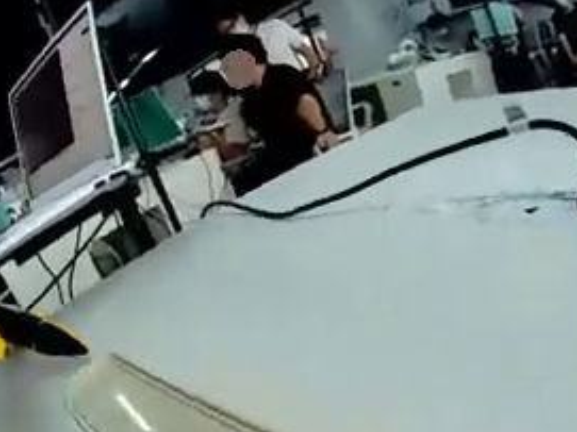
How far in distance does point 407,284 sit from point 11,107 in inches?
31.20

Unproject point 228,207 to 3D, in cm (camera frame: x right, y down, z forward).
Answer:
(-8.8, -1.4, 66.6)

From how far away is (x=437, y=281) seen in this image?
0.245 metres

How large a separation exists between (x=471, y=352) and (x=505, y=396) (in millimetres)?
33

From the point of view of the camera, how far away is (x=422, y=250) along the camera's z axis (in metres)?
0.291

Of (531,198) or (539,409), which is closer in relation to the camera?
(539,409)

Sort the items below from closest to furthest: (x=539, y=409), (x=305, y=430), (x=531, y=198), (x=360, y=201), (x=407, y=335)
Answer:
(x=539, y=409)
(x=305, y=430)
(x=407, y=335)
(x=531, y=198)
(x=360, y=201)

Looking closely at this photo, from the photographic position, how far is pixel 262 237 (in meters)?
0.453

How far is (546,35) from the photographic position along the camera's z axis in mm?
3311

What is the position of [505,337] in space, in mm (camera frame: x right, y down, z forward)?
(97, 51, 178)

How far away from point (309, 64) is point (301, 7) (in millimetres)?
3173

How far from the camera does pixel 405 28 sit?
467.2cm

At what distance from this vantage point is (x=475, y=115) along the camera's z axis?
67.7 centimetres

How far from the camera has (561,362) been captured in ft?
0.487

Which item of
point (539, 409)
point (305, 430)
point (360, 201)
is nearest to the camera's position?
point (539, 409)

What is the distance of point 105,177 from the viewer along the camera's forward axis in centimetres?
51.3

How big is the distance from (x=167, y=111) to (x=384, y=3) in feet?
13.015

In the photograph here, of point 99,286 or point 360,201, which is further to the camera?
point 99,286

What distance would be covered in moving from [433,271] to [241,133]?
2.255m

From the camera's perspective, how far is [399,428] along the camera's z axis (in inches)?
6.02

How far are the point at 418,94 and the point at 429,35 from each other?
1477 millimetres

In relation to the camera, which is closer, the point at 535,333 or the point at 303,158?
the point at 535,333

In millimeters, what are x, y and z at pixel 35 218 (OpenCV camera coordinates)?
(-294, -9, 468)
